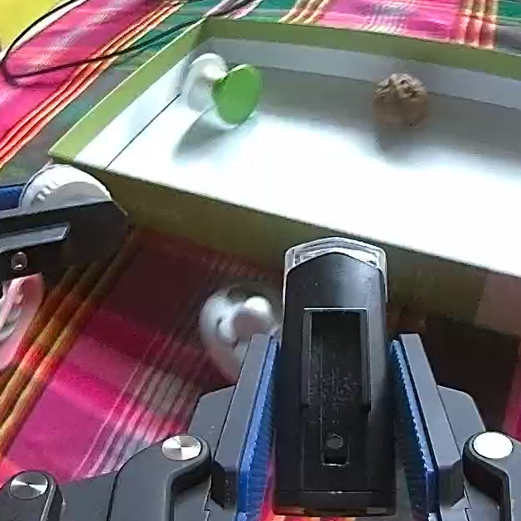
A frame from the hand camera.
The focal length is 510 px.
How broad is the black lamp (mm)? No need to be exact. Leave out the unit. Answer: 24
